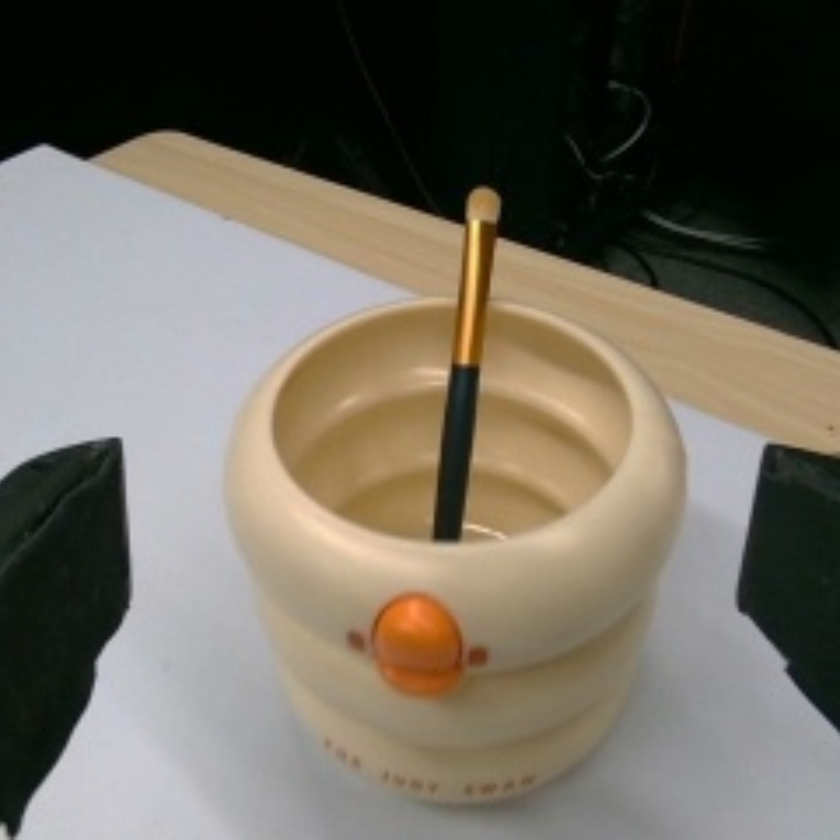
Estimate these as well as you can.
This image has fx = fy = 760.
### how wide is the ribbed pot, more than 6 centimetres? Answer yes or no.
Yes.

### what depth is the small orange knob at
(Unit: cm) Tell me briefly.
It's 13.7 centimetres away.

### how far away is the small orange knob near (418, 631) from the ribbed pot near (453, 579)
(Unit: cm) Tell me briefly.
Around 1.1 centimetres, point to point.

